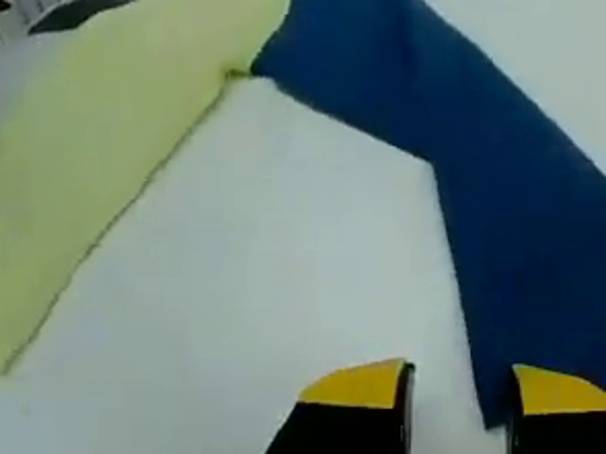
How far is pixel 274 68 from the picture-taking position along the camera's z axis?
0.260 m

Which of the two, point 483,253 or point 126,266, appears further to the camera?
point 126,266

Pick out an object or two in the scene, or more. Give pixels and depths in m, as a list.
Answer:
- blue sleeve (526, 208): 0.154 m

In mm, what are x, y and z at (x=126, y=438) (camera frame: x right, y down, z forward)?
(-80, 86, 156)

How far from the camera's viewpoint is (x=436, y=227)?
16.7 centimetres

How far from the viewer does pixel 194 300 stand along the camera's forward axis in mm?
184

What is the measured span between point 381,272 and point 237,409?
0.076m

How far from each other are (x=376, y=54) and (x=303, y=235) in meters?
0.126

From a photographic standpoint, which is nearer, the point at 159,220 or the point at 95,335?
the point at 95,335

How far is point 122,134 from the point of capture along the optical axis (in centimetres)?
27.7

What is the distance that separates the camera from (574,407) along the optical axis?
0.073 meters

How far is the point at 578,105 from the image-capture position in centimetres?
17.8

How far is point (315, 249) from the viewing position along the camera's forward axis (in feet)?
0.589

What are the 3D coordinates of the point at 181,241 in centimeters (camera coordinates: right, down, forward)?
(-5.9, 0.8, 20.6)

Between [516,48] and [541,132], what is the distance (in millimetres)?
77

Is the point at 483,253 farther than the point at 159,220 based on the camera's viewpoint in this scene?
No

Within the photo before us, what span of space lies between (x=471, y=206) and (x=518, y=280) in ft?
0.124

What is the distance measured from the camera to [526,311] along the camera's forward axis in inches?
5.21
